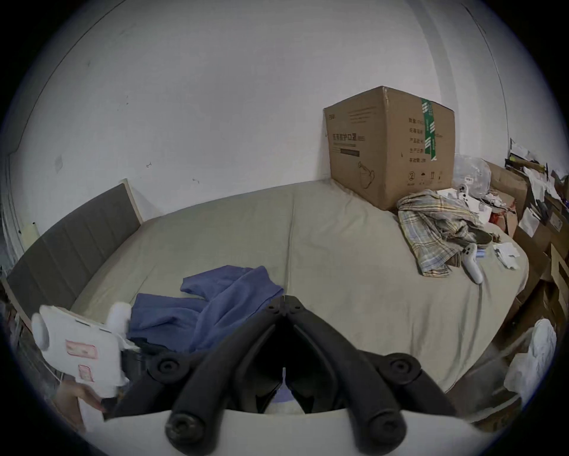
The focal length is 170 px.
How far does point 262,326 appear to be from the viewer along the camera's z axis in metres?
0.075

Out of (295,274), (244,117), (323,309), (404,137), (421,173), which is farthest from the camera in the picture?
(244,117)

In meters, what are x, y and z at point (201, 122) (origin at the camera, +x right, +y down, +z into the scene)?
(-0.522, -0.665, 0.840)

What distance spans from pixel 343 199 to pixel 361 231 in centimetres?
28.5

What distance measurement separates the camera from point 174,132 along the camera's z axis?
2.706 ft

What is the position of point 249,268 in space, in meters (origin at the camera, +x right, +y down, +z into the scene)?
(-0.093, 0.106, 0.428)

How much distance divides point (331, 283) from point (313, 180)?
0.922 meters

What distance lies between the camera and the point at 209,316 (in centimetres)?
27.6

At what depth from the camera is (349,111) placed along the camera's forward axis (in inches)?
26.01

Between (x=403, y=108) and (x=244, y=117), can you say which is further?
(x=244, y=117)

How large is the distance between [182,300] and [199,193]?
881mm

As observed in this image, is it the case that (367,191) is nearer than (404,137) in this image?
No

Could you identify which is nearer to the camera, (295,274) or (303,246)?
(295,274)

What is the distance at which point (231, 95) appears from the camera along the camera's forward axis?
2.603 feet

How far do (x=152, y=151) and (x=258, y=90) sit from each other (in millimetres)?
810

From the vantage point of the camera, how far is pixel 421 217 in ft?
1.445

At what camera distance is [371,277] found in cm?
34.3

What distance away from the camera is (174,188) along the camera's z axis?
996 mm

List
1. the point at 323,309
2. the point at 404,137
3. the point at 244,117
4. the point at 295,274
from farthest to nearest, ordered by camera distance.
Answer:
the point at 244,117, the point at 404,137, the point at 295,274, the point at 323,309

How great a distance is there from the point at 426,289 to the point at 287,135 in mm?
1061

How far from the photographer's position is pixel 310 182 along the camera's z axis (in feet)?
3.583

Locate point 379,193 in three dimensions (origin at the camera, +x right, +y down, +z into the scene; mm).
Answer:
(399, -147, 627)

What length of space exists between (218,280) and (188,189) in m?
0.888
